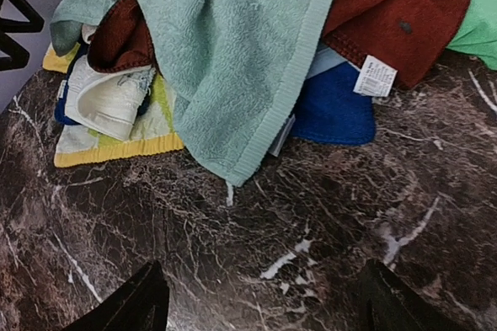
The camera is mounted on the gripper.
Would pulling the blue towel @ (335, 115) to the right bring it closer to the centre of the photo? No.
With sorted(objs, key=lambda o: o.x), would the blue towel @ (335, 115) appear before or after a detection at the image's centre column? After.
